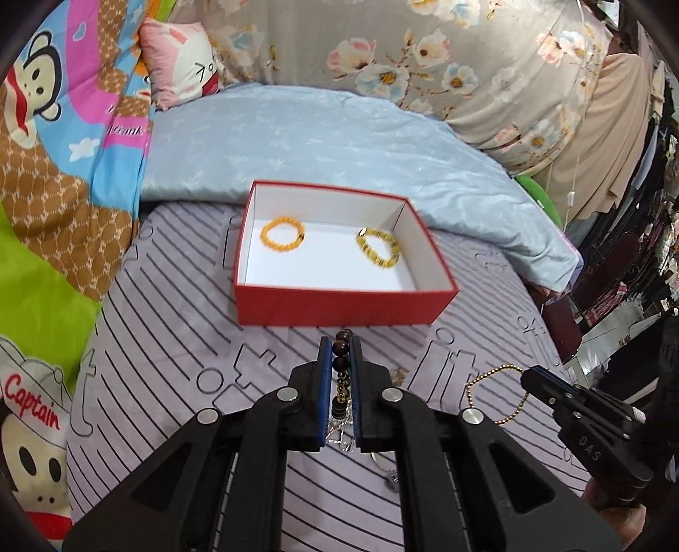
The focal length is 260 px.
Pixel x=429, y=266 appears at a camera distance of 31.9 cm.
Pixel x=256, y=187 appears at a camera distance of 32.7 cm.
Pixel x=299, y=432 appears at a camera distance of 6.2 cm.
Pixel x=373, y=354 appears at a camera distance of 26.3 cm.
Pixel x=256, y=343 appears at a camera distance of 24.1 cm.
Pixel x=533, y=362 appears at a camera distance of 29.6 cm.
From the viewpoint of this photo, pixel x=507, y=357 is 29.5 cm away.
